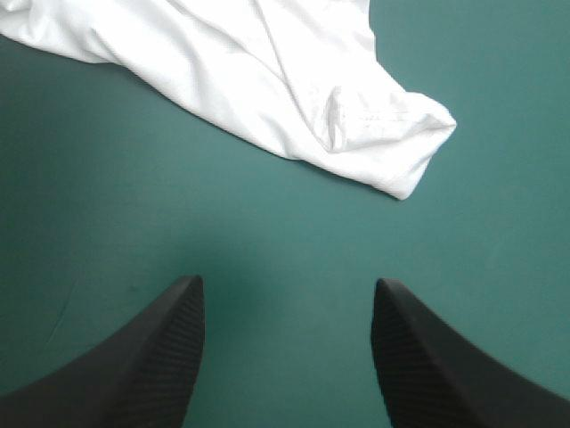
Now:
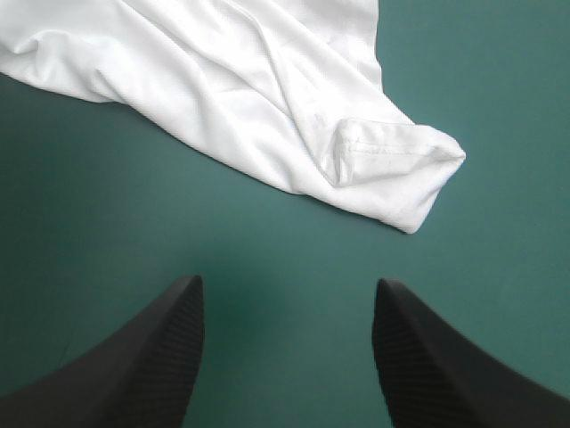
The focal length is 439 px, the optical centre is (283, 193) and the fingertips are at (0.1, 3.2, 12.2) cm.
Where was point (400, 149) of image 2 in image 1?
[392, 116]
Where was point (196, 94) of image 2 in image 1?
[191, 57]
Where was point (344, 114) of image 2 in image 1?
[338, 81]
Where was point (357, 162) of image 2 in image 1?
[351, 128]
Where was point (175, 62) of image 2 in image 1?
[171, 24]
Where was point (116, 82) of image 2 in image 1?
[111, 42]
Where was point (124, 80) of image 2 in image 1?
[119, 41]
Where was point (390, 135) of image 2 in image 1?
[383, 101]
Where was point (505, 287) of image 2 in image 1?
[493, 253]
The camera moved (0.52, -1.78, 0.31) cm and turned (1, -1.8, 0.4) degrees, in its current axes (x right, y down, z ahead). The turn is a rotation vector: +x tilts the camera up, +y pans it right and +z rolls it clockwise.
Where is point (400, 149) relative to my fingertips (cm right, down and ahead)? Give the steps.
Same point in image 1: (392, 116)
Lens distortion: small
Corrected for the turn = (392, 116) rotated by (-1, 1.8, -0.4) degrees = (406, 122)
Shift in y = 122 - 149 = -27 px
Pixels from centre = 122 - 193 = -71 px
Depth = (focal length * move down - pixels from centre * move ahead) / shift = (439 * (-1.78) - (-71) * 0.31) / (-27) = (-781.42 - (-22.01)) / (-27) = -759.41 / (-27) = 28.1 cm
Right of the camera = (x - centre x) * depth / focal length = (400 - 283) * 28.1 / 439 = 7.5 cm
Down from the camera = (y - centre y) * depth / focal length = (149 - 193) * 28.1 / 439 = -2.8 cm
Offset = (right, down, depth) - fingertips = (7.5, -2.8, 28.1) - (0.1, 3.2, 12.2) = (7.4, -6.0, 15.9) cm
Is that point where the fingertips would close? no
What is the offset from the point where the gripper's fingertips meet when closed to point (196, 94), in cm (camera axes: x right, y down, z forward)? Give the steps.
Same point in image 1: (191, 57)
Lens distortion: small
Corrected for the turn = (191, 57) rotated by (-1, 1.8, -0.4) degrees = (205, 67)
Shift in y = 67 - 94 = -27 px
Pixels from centre = 67 - 193 = -126 px
Depth = (focal length * move down - pixels from centre * move ahead) / shift = (439 * (-1.78) - (-126) * 0.31) / (-27) = (-781.42 - (-39.06)) / (-27) = -742.36 / (-27) = 27.5 cm
Right of the camera = (x - centre x) * depth / focal length = (196 - 283) * 27.5 / 439 = -5.4 cm
Down from the camera = (y - centre y) * depth / focal length = (94 - 193) * 27.5 / 439 = -6.2 cm
Offset = (right, down, depth) - fingertips = (-5.4, -6.2, 27.5) - (0.1, 3.2, 12.2) = (-5.5, -9.4, 15.3) cm
Is that point where the fingertips would close? no
